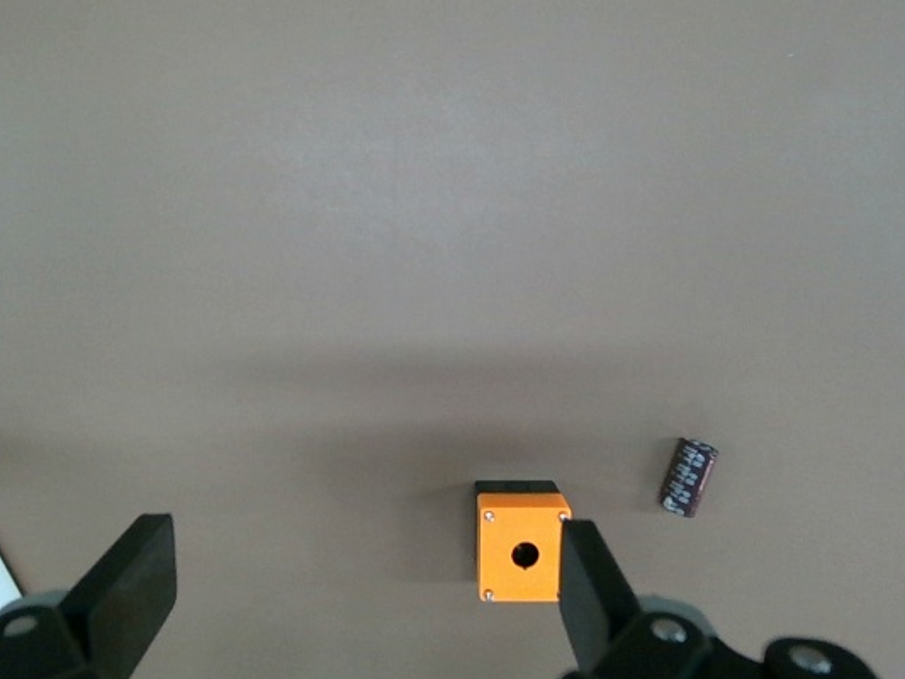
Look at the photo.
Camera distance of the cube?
About 52.9 centimeters
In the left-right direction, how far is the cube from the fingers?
9.6 centimeters right
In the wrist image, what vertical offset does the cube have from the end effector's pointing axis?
18.6 centimeters down
